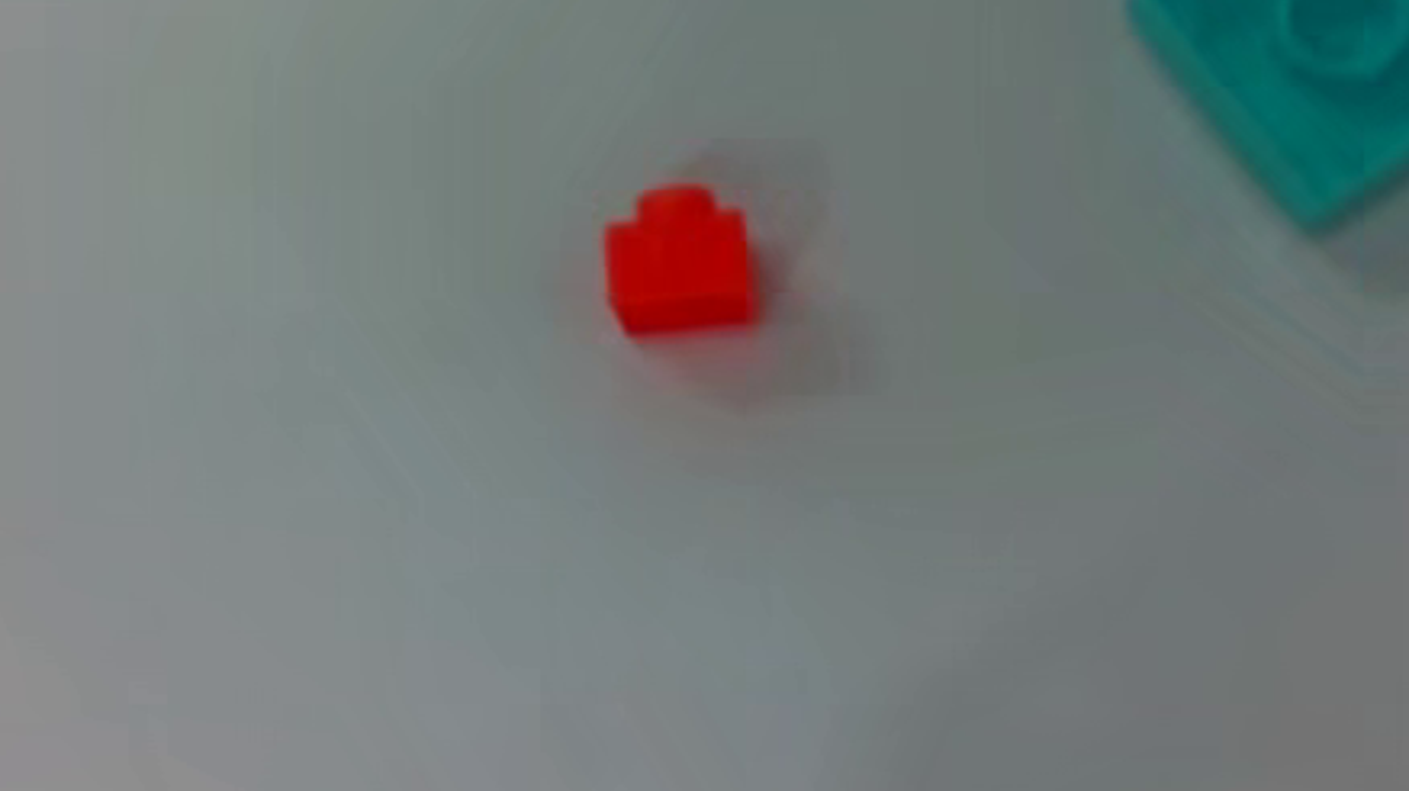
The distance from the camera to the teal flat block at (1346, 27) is 22 cm.
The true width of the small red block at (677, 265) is 2 cm.
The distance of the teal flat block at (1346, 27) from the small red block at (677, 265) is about 8 cm.
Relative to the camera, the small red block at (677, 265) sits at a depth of 22 cm.
